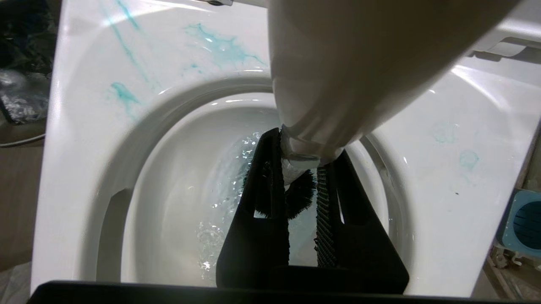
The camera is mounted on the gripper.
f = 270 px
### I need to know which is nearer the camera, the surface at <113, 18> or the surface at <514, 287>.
the surface at <113, 18>

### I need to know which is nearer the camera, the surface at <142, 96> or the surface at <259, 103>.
the surface at <142, 96>

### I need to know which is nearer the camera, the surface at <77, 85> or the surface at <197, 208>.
the surface at <77, 85>

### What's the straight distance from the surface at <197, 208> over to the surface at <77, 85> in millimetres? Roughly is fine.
around 188 millimeters

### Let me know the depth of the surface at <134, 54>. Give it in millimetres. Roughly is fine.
around 212 millimeters

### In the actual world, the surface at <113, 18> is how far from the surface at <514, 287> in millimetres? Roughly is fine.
around 820 millimeters

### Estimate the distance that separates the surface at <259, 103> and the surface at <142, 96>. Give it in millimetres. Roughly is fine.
around 103 millimeters

